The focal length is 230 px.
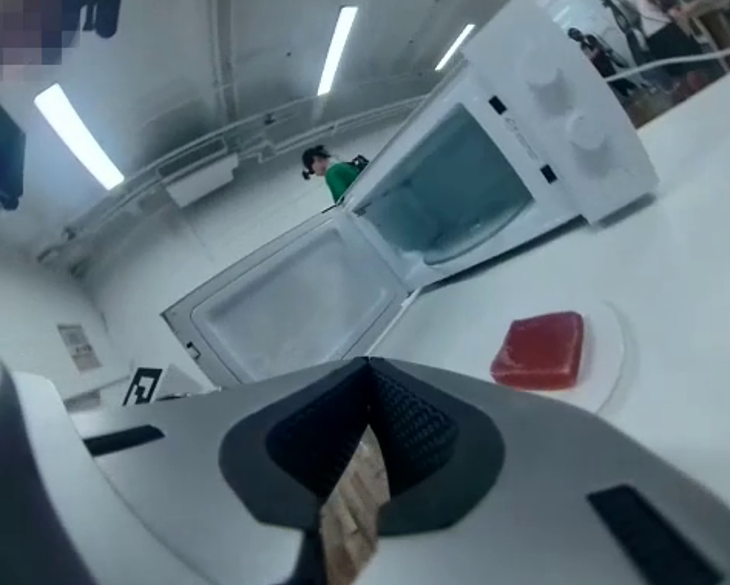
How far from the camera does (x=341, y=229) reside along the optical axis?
0.411 m

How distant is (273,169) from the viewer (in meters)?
3.077

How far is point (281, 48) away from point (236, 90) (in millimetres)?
806

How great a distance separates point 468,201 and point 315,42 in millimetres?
3534

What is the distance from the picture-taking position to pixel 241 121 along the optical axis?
2124 millimetres

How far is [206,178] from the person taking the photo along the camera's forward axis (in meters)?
2.360

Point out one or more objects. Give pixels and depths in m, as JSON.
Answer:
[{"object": "food", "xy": [539, 351], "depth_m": 0.142}]

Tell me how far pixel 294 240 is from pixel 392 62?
509.0cm

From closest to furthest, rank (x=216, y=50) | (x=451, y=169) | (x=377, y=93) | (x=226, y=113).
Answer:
(x=451, y=169) → (x=216, y=50) → (x=226, y=113) → (x=377, y=93)

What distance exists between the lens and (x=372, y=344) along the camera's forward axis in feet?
1.329

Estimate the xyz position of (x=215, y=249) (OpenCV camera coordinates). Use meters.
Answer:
(-1.972, -0.503, 2.715)

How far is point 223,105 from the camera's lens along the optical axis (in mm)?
1985

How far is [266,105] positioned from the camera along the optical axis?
2.645m

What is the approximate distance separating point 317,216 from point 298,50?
11.496 feet

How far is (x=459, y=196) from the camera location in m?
0.514

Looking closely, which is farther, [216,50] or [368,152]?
[368,152]

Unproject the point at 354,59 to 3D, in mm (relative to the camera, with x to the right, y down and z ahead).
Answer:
(-191, -3689, 2576)

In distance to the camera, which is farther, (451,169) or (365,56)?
(365,56)
